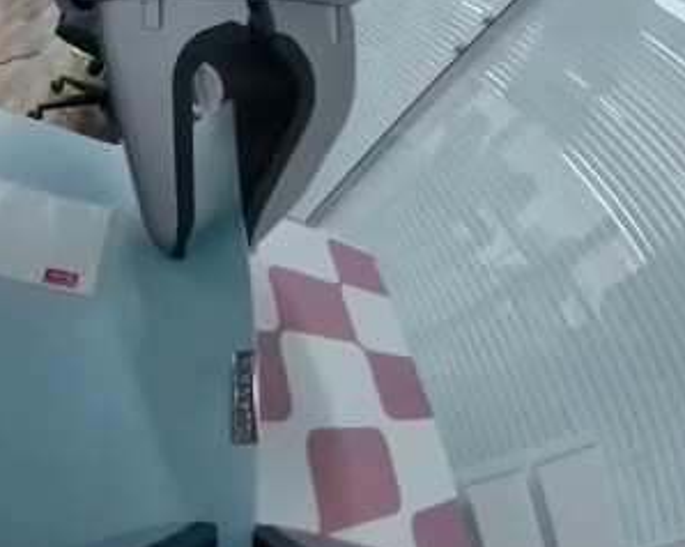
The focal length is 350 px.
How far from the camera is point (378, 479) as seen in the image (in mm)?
214

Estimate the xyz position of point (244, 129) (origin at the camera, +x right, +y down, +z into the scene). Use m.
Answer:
(-0.039, -0.064, 0.147)

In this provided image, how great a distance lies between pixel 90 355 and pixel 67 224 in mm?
71

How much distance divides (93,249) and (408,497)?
258 mm

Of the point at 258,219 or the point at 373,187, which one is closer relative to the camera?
the point at 258,219

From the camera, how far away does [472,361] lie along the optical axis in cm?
70.8

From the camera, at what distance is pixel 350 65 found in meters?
0.14

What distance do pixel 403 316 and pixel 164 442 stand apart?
77.2 cm

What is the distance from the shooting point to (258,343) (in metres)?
0.21

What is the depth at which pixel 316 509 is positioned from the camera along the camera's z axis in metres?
0.17

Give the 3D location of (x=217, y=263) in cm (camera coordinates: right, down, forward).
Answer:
(-5.0, -0.6, 13.7)

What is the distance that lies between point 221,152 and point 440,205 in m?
0.78

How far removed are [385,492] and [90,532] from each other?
7.39 inches

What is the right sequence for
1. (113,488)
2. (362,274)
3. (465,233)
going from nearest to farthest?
(113,488), (362,274), (465,233)

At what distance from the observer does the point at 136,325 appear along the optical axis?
12.9 centimetres

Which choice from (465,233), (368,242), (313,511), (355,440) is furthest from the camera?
(368,242)

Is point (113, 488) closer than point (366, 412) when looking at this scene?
Yes

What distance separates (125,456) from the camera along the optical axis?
10.1 centimetres

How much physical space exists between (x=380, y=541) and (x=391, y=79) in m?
1.18

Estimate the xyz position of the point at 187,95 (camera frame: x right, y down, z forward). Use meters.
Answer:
(-0.050, -0.065, 0.110)

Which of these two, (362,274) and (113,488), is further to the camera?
(362,274)

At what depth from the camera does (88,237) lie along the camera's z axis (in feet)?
0.45

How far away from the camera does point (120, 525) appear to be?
0.281ft
